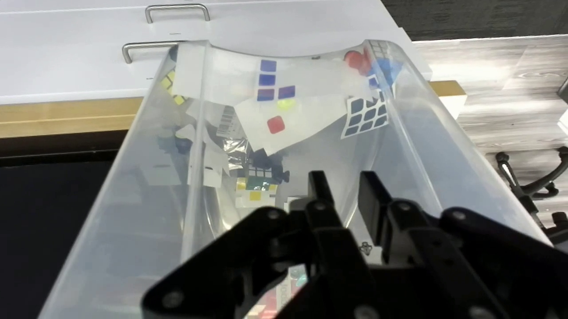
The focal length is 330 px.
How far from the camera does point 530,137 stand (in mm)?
1867

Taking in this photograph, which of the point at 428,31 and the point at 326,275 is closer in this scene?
the point at 326,275

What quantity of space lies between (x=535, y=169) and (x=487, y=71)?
986mm

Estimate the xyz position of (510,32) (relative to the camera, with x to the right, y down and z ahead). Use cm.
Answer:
(94.6, -54.2, 137.4)

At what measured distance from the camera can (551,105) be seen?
170.4 cm

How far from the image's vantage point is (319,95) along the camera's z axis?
0.292m

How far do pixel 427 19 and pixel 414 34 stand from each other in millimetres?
73

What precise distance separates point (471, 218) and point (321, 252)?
0.205 feet

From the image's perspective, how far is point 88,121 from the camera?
1.367ft

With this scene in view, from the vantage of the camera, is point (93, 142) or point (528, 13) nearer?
point (93, 142)

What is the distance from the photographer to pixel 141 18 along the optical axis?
61.4 cm

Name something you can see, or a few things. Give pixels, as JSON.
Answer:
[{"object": "translucent bin wall", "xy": [128, 222]}]

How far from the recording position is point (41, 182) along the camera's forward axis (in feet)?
1.270

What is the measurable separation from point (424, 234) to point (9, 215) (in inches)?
16.97

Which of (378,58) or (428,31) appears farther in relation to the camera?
(428,31)

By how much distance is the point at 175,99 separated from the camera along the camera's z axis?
11.43 inches

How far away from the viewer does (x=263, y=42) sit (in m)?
0.537

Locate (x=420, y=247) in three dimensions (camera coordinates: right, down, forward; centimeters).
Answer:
(3.9, 2.5, 9.5)
